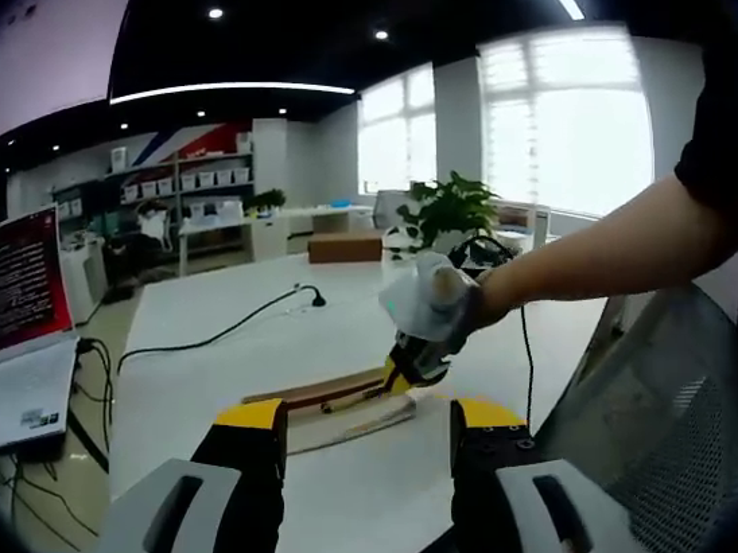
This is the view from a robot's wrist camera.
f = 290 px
What's the range from the camera to the spot at (583, 136)?
A) 1.58 m B) 2.52 m C) 0.99 m D) 0.62 m

A

Compare the depth of the potted plant near (457, 202) and the utensil near (350, 400); which is closer to the camera?
A) the potted plant B) the utensil

B

What's the distance from my viewpoint to the case near (311, 392)?
A) 0.40 m B) 0.84 m

A

Is the spot at (589, 123) less than 3 m away from where the picture was taken?
A) Yes B) No

A

